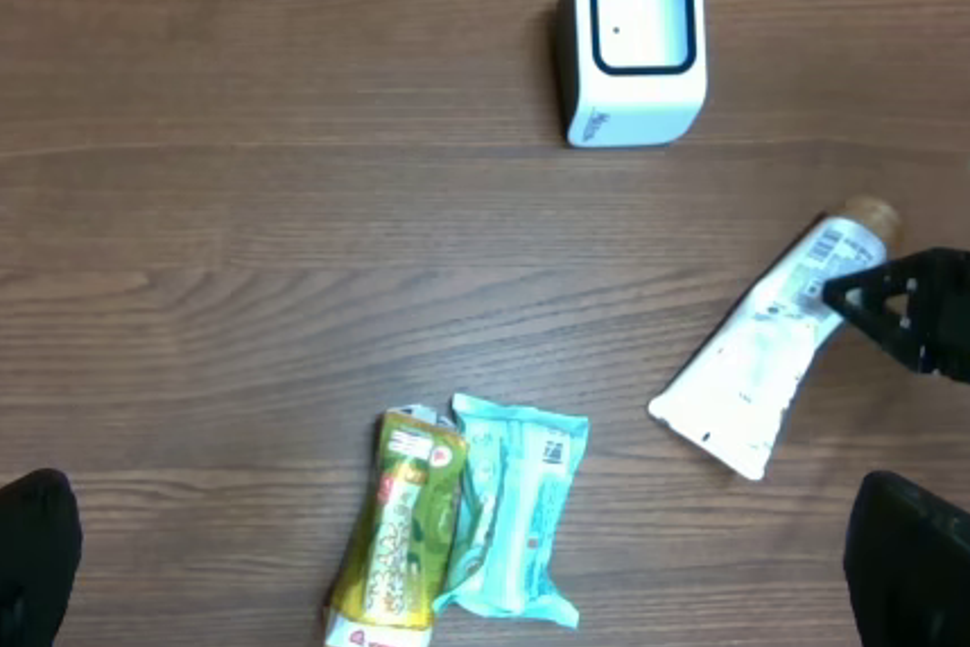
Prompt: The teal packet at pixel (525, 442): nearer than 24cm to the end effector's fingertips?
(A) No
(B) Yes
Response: (A) No

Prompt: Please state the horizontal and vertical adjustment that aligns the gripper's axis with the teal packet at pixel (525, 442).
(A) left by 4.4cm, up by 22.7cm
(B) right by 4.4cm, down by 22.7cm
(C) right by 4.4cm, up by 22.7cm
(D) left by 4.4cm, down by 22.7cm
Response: (B) right by 4.4cm, down by 22.7cm

